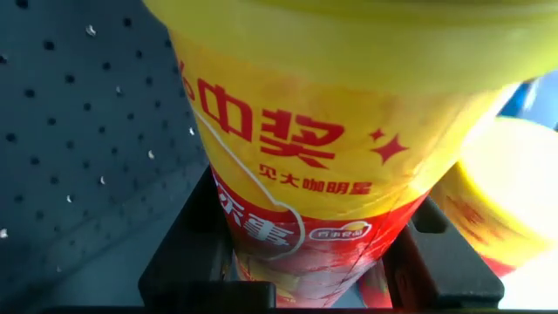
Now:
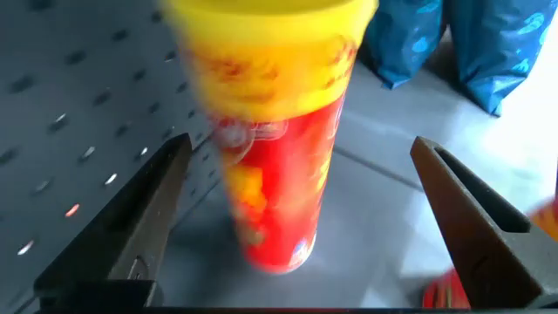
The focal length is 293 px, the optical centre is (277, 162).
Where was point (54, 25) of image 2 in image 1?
[171, 53]
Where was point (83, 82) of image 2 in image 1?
[176, 83]
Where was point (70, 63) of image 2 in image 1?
[173, 72]
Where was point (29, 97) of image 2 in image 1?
[150, 87]
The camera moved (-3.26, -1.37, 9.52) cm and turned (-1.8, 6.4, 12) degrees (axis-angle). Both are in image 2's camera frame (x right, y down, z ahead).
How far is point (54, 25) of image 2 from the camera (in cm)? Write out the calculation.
In image 1: (171, 53)
Lens distortion: small
Corrected for the turn = (171, 53) rotated by (1.8, -6.4, -12) degrees = (108, 66)
Disparity in x = 108 - 54 = 54 px
Pixels from centre = 108 - 277 = -169 px
Depth = (focal length * move right - pixels from centre * move ahead) / disparity = (293 * (-3.26) - (-169) * 9.52) / 54 = (-955.18 - (-1608.88)) / 54 = 653.7 / 54 = 12.1 cm
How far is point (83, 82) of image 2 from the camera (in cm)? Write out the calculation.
In image 1: (176, 83)
Lens distortion: small
Corrected for the turn = (176, 83) rotated by (1.8, -6.4, -12) degrees = (121, 97)
Disparity in x = 121 - 83 = 38 px
Pixels from centre = 121 - 277 = -156 px
Depth = (focal length * move right - pixels from centre * move ahead) / disparity = (293 * (-3.26) - (-156) * 9.52) / 38 = (-955.18 - (-1485.12)) / 38 = 529.94 / 38 = 13.9 cm
